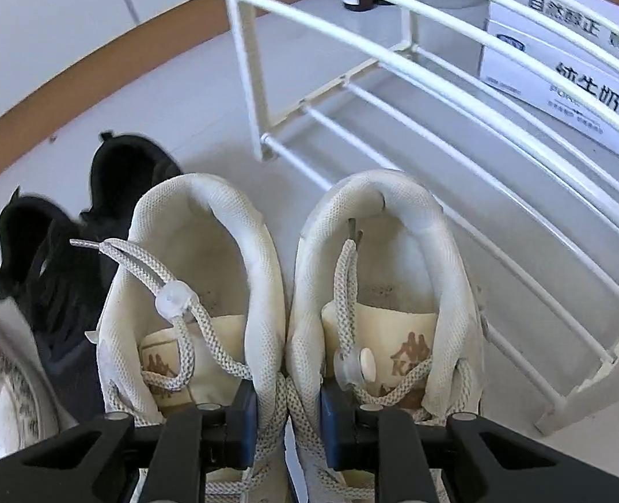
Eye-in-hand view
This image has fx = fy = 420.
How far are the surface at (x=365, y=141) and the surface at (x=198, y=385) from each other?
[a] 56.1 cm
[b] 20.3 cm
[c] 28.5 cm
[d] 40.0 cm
d
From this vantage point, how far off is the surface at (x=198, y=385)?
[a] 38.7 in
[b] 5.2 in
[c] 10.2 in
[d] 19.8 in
b
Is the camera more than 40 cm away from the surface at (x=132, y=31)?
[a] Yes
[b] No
a
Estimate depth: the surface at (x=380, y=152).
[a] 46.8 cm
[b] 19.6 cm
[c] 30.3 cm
a
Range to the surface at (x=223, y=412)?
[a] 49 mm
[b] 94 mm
b
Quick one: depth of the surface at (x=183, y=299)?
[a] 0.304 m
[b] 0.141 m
b
